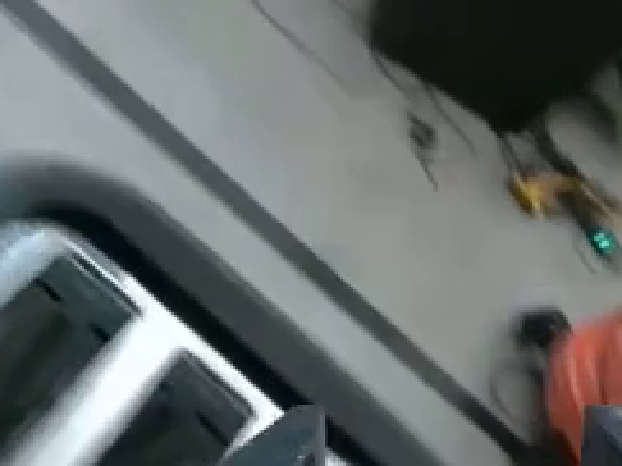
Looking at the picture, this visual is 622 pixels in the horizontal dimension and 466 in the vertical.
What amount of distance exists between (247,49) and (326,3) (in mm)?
432

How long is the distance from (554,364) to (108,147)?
1106mm

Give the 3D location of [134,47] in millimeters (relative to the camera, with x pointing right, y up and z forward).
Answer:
(-370, 391, 1843)

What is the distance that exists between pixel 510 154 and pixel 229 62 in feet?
3.30

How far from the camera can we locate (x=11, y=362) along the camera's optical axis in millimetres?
203

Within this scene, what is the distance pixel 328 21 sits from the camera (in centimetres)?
235.8

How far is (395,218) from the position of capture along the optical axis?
2.03 metres

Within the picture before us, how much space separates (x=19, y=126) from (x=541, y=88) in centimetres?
150.3

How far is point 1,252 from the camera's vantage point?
0.21 meters

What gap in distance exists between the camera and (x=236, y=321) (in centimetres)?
24.3

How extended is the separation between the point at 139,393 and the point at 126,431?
12mm

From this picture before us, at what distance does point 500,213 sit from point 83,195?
218.7 centimetres

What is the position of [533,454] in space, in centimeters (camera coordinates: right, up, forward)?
(51.8, -51.4, 182.8)

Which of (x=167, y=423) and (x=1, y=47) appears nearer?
(x=167, y=423)

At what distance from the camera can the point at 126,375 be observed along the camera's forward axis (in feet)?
0.73

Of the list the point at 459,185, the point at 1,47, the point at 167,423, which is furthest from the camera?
the point at 459,185

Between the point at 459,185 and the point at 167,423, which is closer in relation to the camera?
the point at 167,423

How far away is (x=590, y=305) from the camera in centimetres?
237.3

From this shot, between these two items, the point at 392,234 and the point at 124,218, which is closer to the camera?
the point at 124,218

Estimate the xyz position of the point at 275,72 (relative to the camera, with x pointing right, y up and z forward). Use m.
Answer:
(-0.081, 0.388, 2.082)

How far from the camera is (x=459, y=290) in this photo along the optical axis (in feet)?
6.65

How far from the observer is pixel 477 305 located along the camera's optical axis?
80.18 inches

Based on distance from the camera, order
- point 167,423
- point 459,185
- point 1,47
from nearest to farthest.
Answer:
point 167,423, point 1,47, point 459,185
